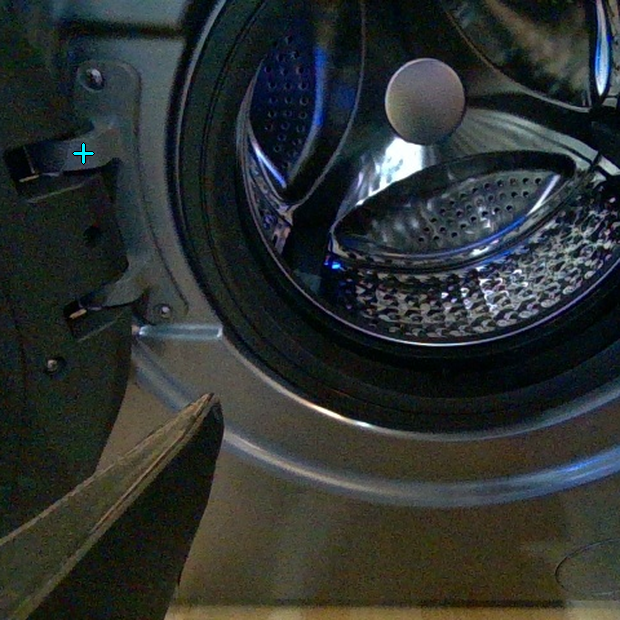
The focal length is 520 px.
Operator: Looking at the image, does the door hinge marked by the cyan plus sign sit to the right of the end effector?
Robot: no
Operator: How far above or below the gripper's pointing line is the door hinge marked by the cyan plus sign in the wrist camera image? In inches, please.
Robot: In the end effector frame, the vertical misalignment between the approach axis and the door hinge marked by the cyan plus sign is 0.4 in up.
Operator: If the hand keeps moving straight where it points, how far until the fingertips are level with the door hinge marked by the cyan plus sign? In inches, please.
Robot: Along the gripper's pointing direction, the door hinge marked by the cyan plus sign lies ahead of the fingertips by 7.5 in.
